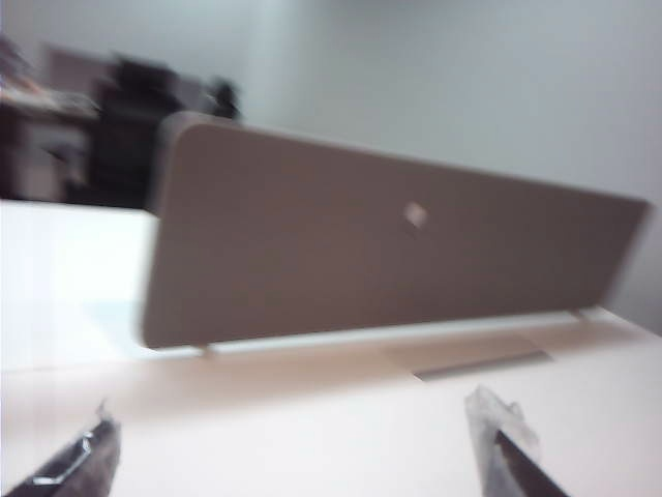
range to pixel (x=4, y=86) - 3.03 meters
range to pixel (x=594, y=145) - 1.49 meters
range to pixel (x=183, y=91) - 3.74 meters
range to pixel (x=57, y=217) - 1.07 meters
